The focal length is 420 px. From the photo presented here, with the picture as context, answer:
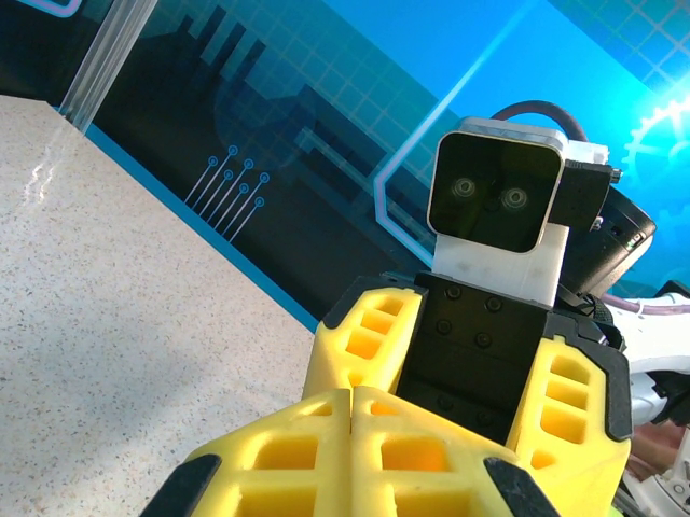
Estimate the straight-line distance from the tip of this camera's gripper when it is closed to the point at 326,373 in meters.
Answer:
0.028

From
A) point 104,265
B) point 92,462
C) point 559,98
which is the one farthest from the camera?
point 559,98

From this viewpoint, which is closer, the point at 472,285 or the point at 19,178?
the point at 472,285

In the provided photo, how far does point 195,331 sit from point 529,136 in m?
0.460

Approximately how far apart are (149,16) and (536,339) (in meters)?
0.815

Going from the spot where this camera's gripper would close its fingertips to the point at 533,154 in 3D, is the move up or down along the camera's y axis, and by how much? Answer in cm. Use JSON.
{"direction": "up", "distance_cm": 6.9}

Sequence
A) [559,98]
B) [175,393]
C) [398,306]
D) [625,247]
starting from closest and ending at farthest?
[398,306]
[625,247]
[175,393]
[559,98]

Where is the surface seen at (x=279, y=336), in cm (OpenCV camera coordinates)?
(-9.6, 11.7, 62.2)

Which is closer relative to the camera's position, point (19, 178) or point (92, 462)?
point (92, 462)

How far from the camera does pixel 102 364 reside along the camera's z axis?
0.390m

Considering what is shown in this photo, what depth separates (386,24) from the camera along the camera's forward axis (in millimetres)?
636

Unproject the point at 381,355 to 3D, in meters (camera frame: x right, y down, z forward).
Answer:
(0.011, 0.029, 0.125)

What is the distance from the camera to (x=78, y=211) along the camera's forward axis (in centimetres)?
53.5

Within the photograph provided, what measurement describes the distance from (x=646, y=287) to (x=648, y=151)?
0.206 m

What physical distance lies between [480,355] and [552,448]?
2.58 inches

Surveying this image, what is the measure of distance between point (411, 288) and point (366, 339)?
0.041 m

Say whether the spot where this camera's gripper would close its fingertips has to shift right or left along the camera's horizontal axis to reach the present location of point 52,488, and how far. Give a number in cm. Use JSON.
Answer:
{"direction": "left", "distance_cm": 20.5}

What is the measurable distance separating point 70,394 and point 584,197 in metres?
0.397

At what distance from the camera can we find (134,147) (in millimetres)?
768

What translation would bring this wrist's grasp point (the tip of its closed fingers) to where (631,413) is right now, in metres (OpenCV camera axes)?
(0.076, 0.008, 0.019)

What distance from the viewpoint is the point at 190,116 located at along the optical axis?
734 mm

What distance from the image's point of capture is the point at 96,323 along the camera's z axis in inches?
16.55

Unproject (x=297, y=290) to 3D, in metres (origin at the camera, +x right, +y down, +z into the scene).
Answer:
(-0.087, 0.059, 0.761)

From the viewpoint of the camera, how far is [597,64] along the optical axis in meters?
0.591

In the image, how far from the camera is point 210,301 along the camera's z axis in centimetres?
57.9

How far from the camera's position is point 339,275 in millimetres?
735

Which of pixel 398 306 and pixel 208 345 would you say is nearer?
pixel 398 306
